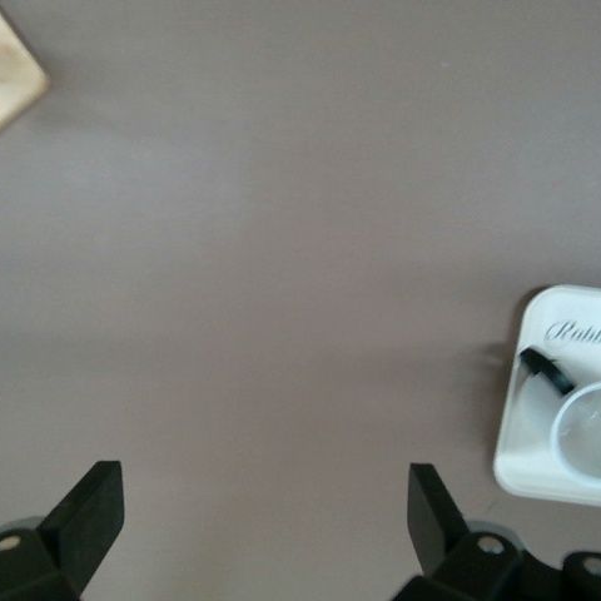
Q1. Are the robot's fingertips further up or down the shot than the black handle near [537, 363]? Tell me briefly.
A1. The robot's fingertips are further down in the shot.

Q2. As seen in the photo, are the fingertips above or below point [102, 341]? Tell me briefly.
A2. The fingertips appear below point [102, 341] in the photo.

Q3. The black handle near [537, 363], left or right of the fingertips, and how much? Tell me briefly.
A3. 22.9 cm to the right, more or less.

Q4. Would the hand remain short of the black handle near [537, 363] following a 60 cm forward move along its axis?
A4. no

